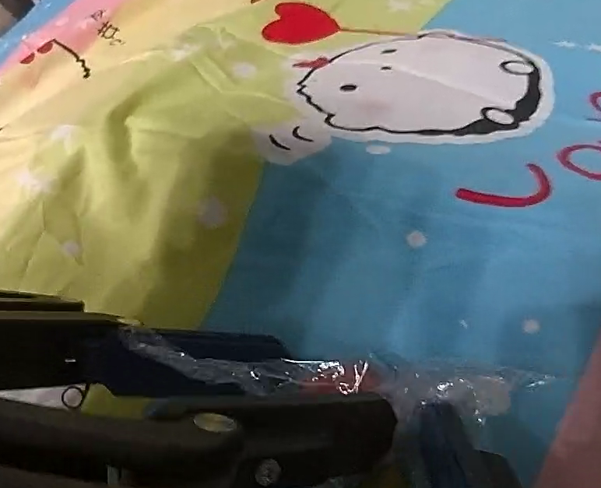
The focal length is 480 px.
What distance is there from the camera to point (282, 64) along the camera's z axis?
8.95 inches

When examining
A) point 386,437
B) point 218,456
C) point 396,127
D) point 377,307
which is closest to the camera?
point 218,456

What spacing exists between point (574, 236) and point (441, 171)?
1.84 inches

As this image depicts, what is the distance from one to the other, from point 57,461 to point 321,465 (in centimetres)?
5.0

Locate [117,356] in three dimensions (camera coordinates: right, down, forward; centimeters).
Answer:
(-4.5, 2.6, 10.9)

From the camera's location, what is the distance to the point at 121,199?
192 millimetres

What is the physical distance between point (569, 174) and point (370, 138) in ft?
0.227

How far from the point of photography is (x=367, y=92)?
0.621 feet

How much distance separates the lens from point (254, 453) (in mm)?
71

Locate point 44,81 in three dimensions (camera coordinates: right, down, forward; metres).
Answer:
(-0.191, -0.125, 0.309)

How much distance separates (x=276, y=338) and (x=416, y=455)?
0.171 ft

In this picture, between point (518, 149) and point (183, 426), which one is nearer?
point (183, 426)

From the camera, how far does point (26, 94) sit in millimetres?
303

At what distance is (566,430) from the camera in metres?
0.109

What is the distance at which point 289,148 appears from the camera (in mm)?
167

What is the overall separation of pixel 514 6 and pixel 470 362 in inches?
8.59

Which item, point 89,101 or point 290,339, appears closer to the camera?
point 290,339

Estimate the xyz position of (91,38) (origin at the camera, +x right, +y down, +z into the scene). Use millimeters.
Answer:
(-163, -162, 326)

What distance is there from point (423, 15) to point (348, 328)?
19.3 cm

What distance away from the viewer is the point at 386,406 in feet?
0.313

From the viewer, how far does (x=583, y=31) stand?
20.8cm

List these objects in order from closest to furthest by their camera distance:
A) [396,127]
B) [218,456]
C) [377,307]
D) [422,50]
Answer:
[218,456], [377,307], [396,127], [422,50]

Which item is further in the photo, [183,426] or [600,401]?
[600,401]
